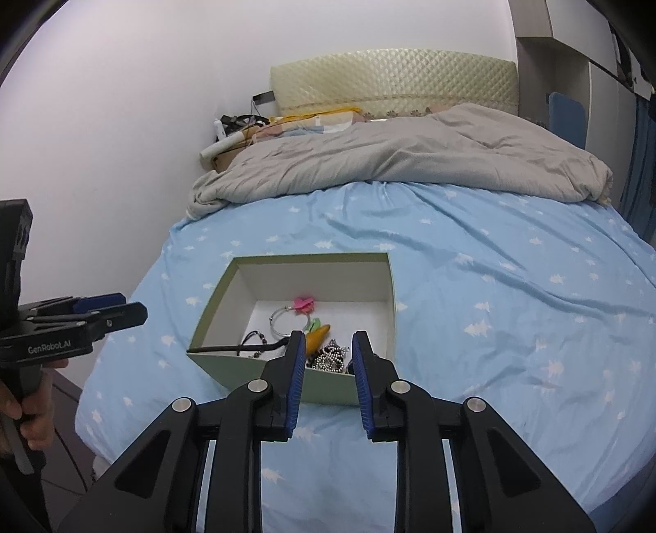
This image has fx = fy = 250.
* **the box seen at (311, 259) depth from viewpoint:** 364 mm.
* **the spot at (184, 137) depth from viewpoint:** 1209 mm.
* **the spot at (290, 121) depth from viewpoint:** 1340 mm.
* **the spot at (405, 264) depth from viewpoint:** 455 mm.
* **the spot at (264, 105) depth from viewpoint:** 1560 mm.
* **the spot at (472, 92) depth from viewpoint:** 1135 mm.
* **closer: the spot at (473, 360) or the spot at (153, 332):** The spot at (473, 360).
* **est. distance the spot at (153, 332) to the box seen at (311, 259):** 392 mm.
